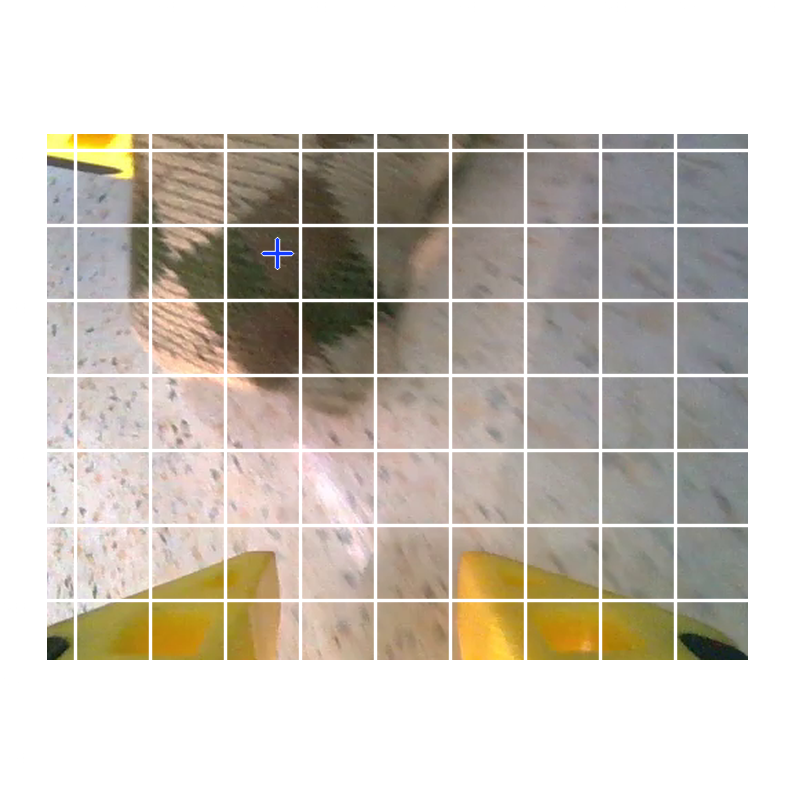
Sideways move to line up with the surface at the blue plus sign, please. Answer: 0.014 meters left
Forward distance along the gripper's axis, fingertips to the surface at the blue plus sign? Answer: roughly 0.013 meters
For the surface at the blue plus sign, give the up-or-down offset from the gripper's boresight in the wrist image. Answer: 0.053 meters up
